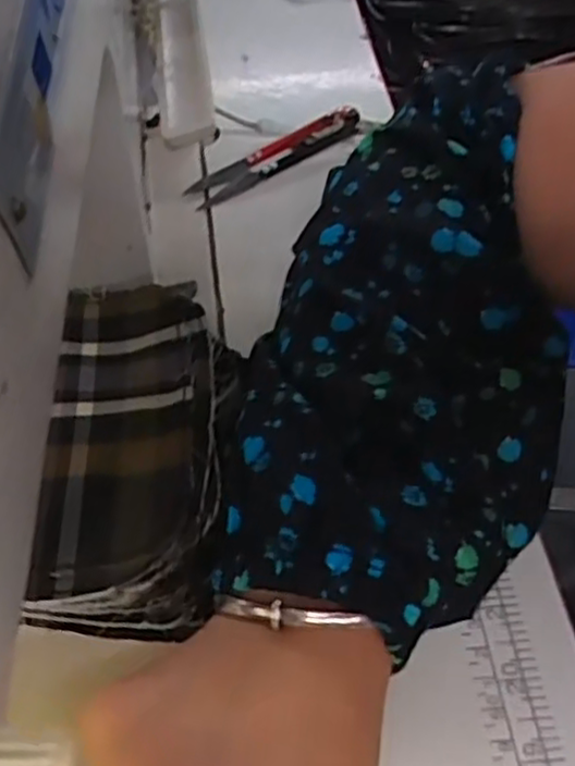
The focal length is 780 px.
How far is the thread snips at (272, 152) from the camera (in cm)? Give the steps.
Edge pixels: (186, 195), (356, 109)
True span ≈ 10.7 cm
Apparent span = √((356 − 186)² + (195 − 109)²) = 191 px
Distance from the camera = focal length × true span ÷ apparent span = 780 × 10.7 ÷ 191 = 43.7 cm
